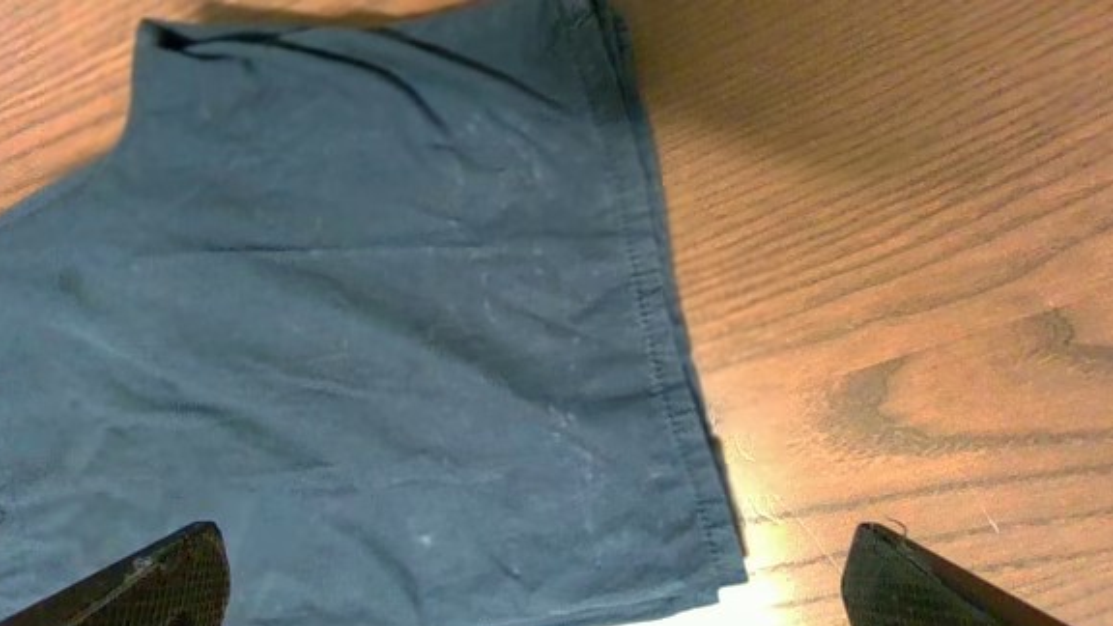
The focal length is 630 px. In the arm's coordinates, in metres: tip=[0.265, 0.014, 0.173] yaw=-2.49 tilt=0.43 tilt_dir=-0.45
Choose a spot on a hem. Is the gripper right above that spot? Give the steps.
Hem: pixel (673, 362)
Going straight down, the gripper lands at: (621, 402)
Gap right in the picture: about 0.023 m
Gap up in the picture: about 0.018 m
Picture right, in the arm's axes = (cos(yaw), sin(yaw)) = (cos(-2.49), sin(-2.49)) = (-0.795, -0.606)
Picture up, in the arm's axes = (-sin(yaw), cos(yaw)) = (0.606, -0.795)
Move = gap right * picture right + gap up * picture up = 0.023 * (-0.795, -0.606) + 0.018 * (0.606, -0.795) = (-0.007, -0.028) m
Target = tip + move = (0.265, 0.014) + (-0.007, -0.028) = (0.258, -0.014) m
Length of the move = sqrt((-0.007)^2 + (-0.028)^2) = 0.029 m
Lined up (within 0.02 m)? 0.029 >= 0.02, so no
